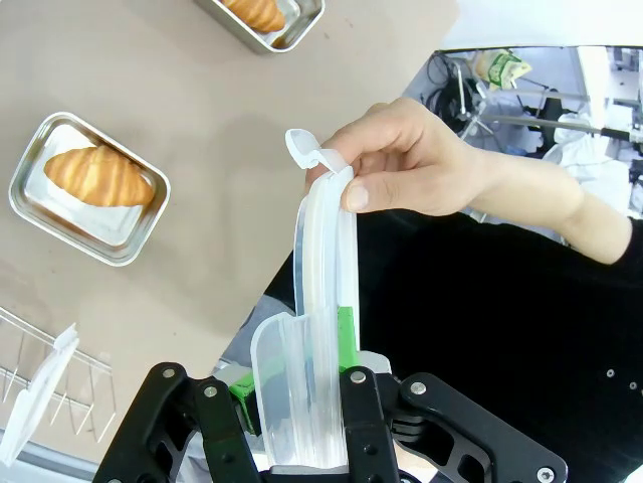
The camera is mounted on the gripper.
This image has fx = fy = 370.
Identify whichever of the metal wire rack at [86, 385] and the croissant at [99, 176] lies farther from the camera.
metal wire rack

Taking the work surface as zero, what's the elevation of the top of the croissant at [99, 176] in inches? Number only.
2.0

